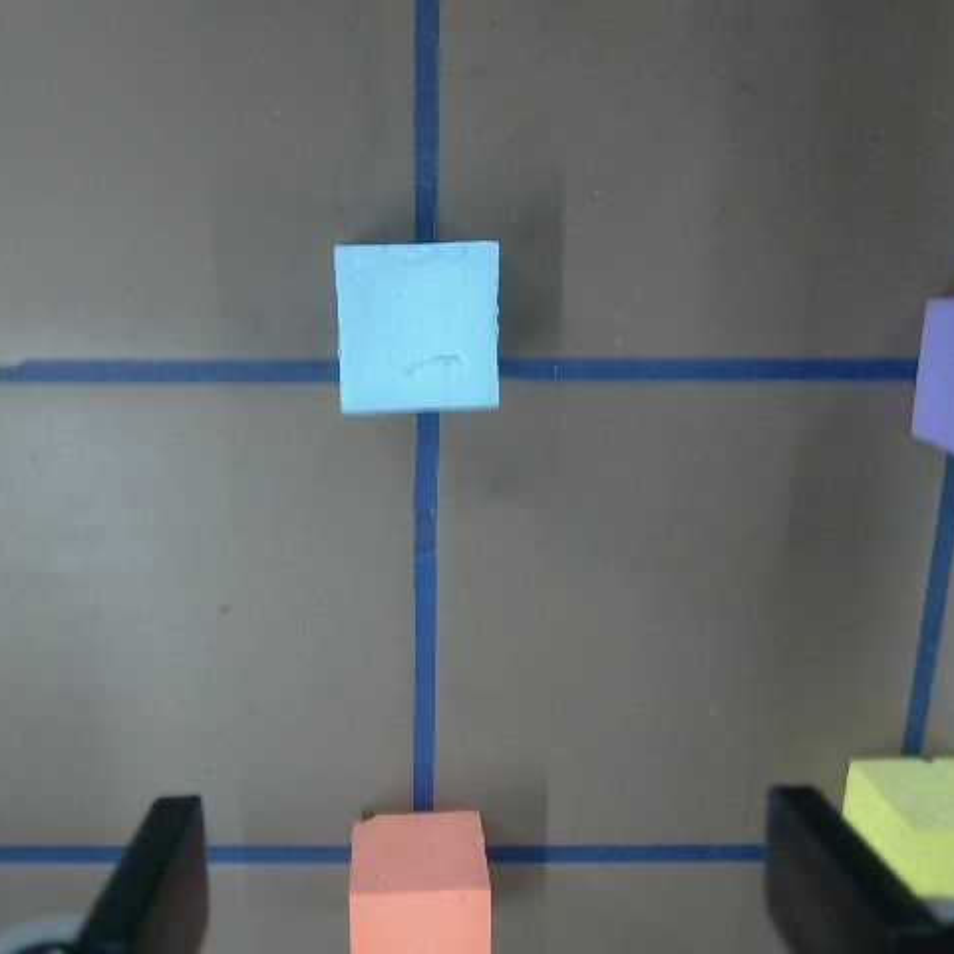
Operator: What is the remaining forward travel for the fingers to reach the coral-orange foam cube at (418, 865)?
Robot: 23.1 cm
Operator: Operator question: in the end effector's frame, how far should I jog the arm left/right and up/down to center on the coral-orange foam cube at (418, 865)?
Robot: left 1.0 cm; down 13.9 cm
